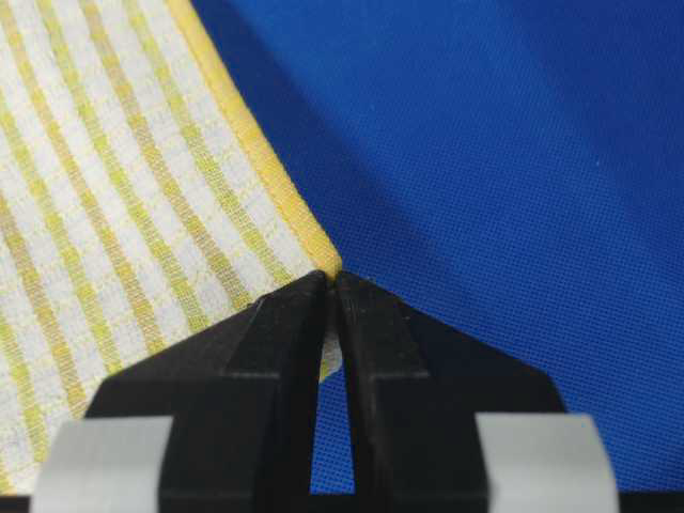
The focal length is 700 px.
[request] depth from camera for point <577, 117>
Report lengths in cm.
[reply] 24.1
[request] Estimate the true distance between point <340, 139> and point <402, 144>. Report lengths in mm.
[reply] 21
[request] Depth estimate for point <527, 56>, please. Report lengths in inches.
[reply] 9.7
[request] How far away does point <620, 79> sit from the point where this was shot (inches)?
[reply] 9.7
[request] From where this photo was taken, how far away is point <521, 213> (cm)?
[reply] 22.9
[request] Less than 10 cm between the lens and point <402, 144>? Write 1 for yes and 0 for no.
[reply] 0
